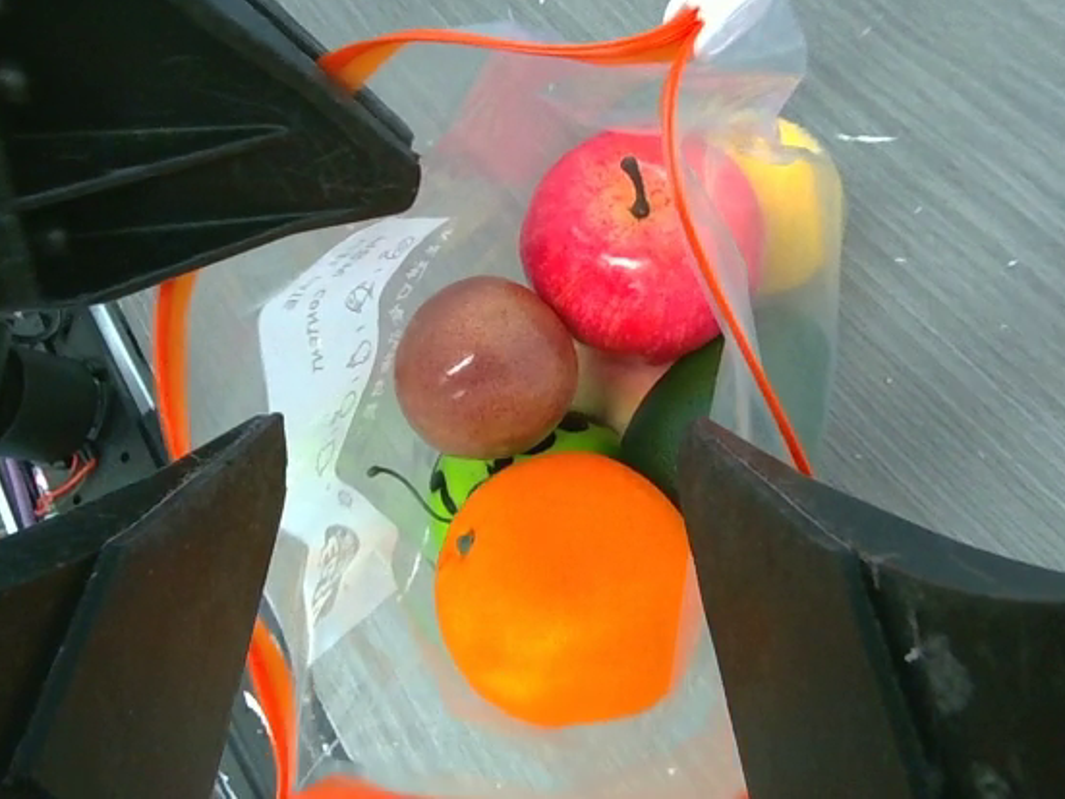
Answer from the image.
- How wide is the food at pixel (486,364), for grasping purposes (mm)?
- Approximately 58 millimeters
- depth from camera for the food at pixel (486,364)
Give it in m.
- Approximately 0.232 meters
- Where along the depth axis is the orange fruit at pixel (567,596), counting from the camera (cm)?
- Approximately 19.1 centimeters
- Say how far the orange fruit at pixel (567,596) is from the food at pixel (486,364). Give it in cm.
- Approximately 7.3 centimeters
